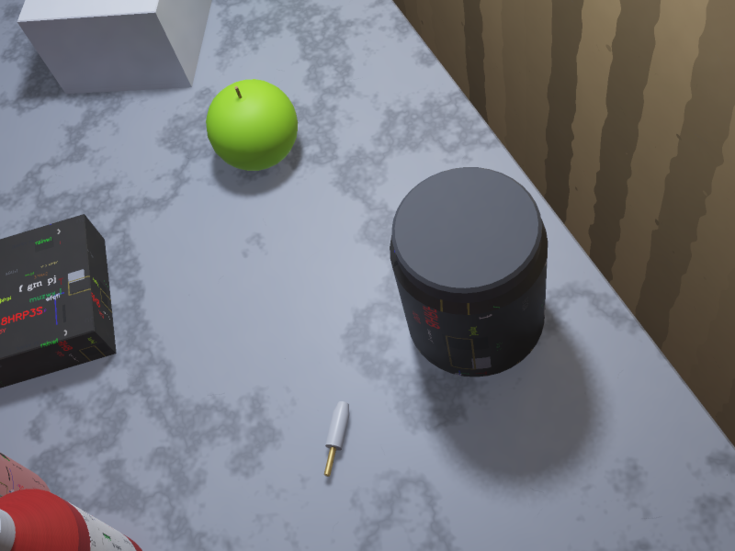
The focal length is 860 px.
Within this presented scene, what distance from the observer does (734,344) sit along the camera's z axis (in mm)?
728

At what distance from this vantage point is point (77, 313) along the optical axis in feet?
1.869

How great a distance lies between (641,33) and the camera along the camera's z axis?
2.072 ft

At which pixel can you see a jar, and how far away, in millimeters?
(470,270), 453 millimeters

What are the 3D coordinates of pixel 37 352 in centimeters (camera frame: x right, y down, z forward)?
(-21.8, 5.1, 56.5)

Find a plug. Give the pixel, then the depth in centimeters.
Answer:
(336, 433), 52.7 centimeters

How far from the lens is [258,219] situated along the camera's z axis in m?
0.630

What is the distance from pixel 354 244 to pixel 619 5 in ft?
0.887

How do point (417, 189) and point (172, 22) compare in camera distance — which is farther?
point (172, 22)

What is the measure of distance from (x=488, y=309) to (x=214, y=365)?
0.681 ft

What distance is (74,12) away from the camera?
2.131 ft

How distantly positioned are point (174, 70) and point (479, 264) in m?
0.357

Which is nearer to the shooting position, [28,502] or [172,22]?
[28,502]

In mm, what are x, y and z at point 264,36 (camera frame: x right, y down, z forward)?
(-87, -202, 724)

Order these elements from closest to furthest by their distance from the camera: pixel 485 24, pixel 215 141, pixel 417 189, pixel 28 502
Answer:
pixel 28 502 < pixel 417 189 < pixel 215 141 < pixel 485 24

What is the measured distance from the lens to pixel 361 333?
57.0 cm

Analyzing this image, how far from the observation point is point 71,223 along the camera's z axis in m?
0.609

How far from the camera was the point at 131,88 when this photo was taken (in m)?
0.713

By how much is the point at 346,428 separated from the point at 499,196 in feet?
0.580
